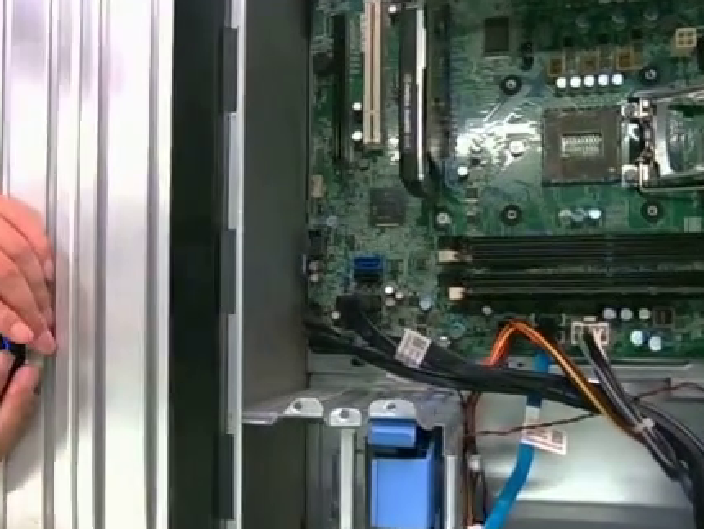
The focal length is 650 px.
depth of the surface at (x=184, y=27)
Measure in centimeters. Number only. 25.2
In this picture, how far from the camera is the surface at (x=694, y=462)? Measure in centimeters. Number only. 27.6
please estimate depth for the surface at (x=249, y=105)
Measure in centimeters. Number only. 26.2
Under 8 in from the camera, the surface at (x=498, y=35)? nope
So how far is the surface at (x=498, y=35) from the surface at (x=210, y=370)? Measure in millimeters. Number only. 263
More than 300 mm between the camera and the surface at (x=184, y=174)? nope
